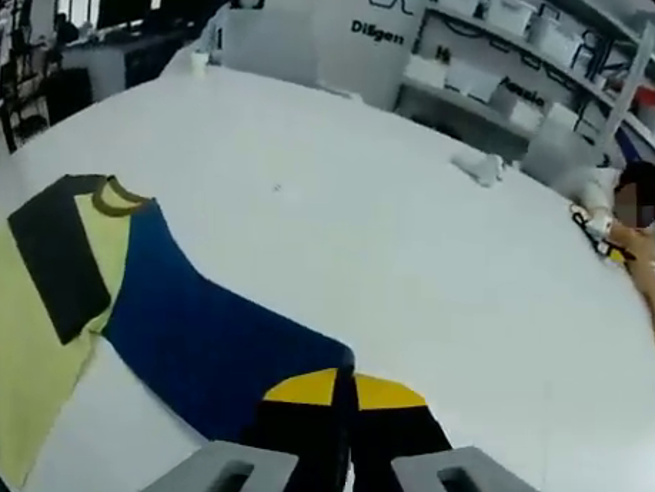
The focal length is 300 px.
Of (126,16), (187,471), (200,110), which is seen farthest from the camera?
(126,16)

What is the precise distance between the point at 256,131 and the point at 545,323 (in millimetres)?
679

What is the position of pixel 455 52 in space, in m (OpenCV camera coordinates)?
(1.015, -1.542, 1.886)

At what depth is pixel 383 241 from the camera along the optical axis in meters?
0.45

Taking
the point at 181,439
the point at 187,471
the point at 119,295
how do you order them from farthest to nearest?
the point at 119,295 > the point at 181,439 > the point at 187,471

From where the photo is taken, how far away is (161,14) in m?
2.07

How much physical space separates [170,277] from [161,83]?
2.676 feet

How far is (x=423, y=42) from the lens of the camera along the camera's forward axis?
1.93 m

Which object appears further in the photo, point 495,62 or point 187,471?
point 495,62

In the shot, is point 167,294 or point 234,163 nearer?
point 167,294

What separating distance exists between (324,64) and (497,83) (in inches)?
57.84

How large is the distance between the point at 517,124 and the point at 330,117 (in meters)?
1.63

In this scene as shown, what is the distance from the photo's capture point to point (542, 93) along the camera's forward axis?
1.79 meters

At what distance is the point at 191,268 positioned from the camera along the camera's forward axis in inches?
13.38

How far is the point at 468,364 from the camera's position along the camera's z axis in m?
0.32

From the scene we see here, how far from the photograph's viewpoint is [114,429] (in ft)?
0.63

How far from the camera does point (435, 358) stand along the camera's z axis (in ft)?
1.06

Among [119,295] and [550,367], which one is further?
[550,367]

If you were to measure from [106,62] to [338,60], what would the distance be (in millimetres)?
1952

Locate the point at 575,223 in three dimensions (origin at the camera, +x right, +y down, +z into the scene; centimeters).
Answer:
(75.4, -6.1, 69.0)

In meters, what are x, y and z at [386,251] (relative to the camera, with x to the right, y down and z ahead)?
(0.085, 0.009, 0.435)

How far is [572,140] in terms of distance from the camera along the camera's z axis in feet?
4.43

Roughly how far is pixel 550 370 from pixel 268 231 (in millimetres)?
462
